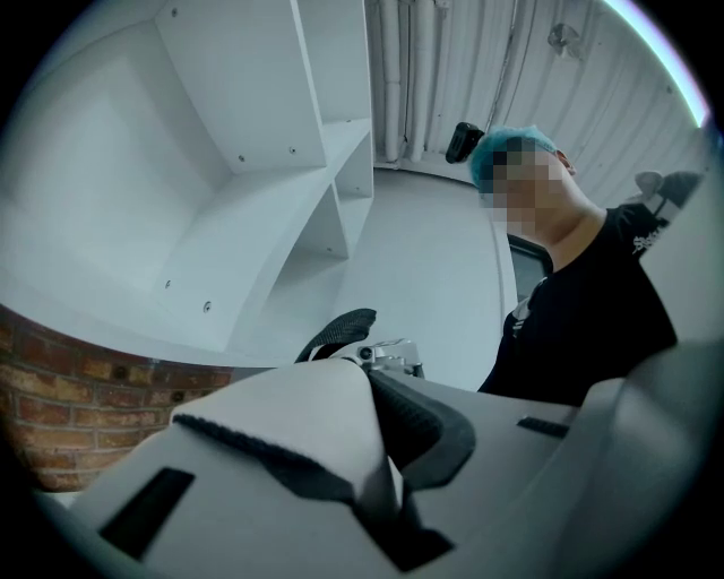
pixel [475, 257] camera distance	34 inches.
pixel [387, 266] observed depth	35 inches.
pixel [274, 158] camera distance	10 inches.
